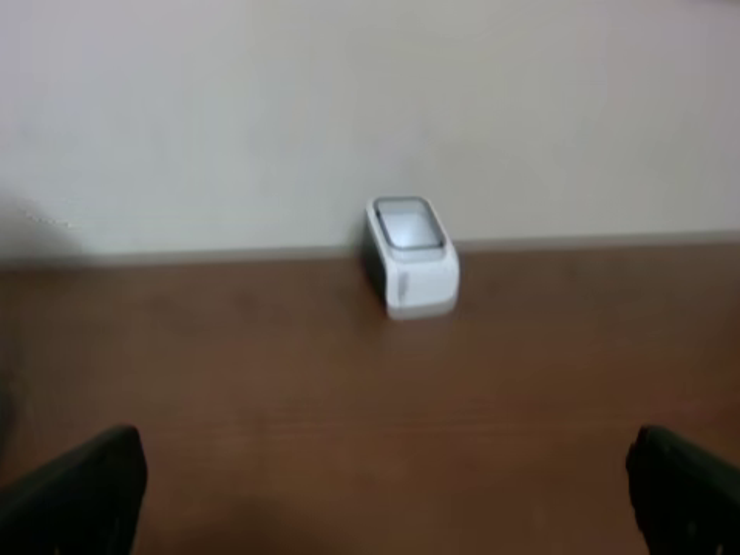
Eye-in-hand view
The spot at <371, 271> has a depth from the camera of 24 inches.
The camera is separated from the spot at <450, 146> by 25 inches.
Of the spot at <309, 76> and the spot at <235, 527>, the one nearer the lens is the spot at <235, 527>.
Between the spot at <640, 113> and the spot at <74, 98>, the more distant from the lens is the spot at <640, 113>.
The spot at <570, 228> sits 30 inches from the camera.
distance from the spot at <235, 527> to the spot at <74, 98> is roughly 17 inches
